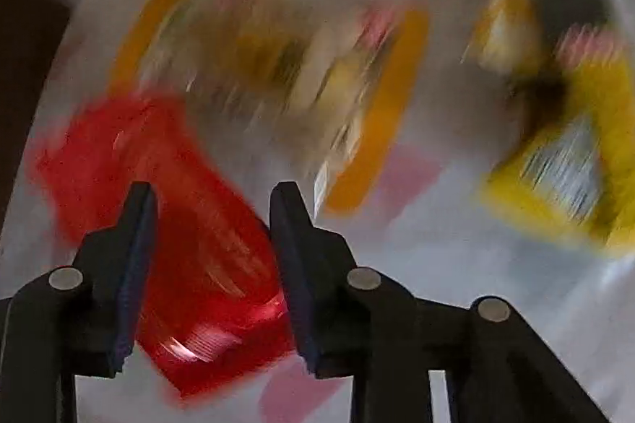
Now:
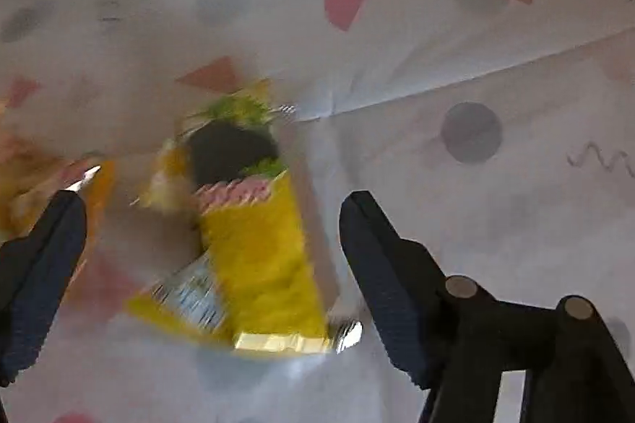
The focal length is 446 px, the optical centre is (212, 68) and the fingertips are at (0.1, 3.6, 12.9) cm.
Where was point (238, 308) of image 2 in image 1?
[619, 187]
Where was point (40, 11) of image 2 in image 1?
out of view
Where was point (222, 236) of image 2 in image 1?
[596, 98]
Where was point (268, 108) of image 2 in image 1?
out of view
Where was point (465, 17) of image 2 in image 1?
out of view
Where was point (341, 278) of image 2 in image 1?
out of view
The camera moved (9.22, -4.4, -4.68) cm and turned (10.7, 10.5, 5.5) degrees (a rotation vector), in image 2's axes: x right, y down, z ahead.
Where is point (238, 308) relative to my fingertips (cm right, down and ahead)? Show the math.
Same point in image 1: (619, 187)
Lens distortion: too large to triangulate
Depth ≈ 14.4 cm
Right of the camera ≈ 1.0 cm
Down from the camera ≈ 8.7 cm
From the fingertips = (right, down, depth) − fingertips = (1.0, 8.7, 14.4) − (0.1, 3.6, 12.9) = (0.9, 5.1, 1.5) cm
Would closing now pinch that exact spot? no
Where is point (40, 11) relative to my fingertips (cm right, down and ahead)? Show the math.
Same point in image 1: out of view, so can't triangulate
Depth ≈ 32.1 cm
Right of the camera ≈ -13.1 cm
Down from the camera ≈ -4.4 cm
From the fingertips = (right, down, depth) − fingertips = (-13.1, -4.4, 32.1) − (0.1, 3.6, 12.9) = (-13.2, -8.0, 19.2) cm
Would closing now pinch that exact spot? no
